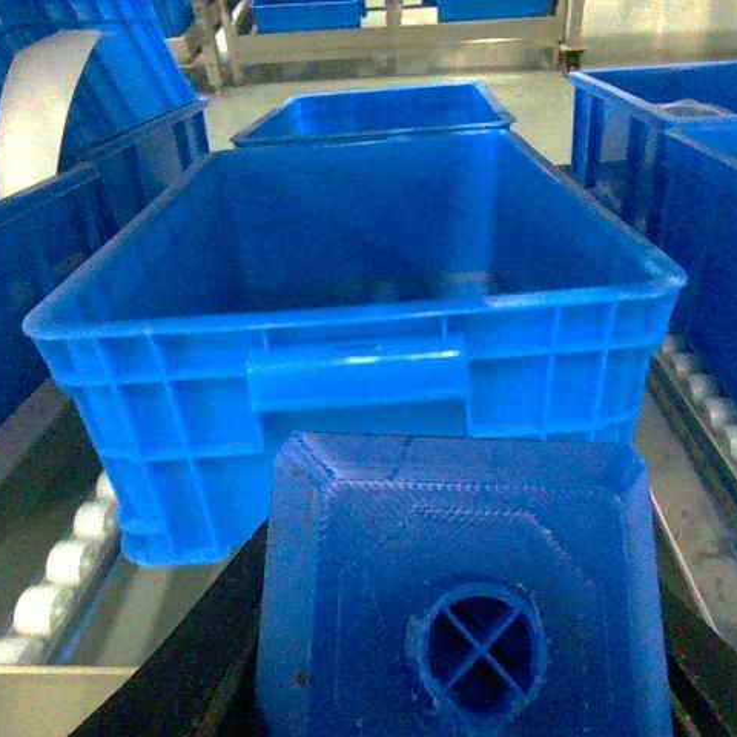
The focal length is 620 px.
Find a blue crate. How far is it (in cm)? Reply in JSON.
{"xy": [201, 341], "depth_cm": 28.3}
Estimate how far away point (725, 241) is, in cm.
49.1
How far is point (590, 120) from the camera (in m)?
0.92
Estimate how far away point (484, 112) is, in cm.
85.0
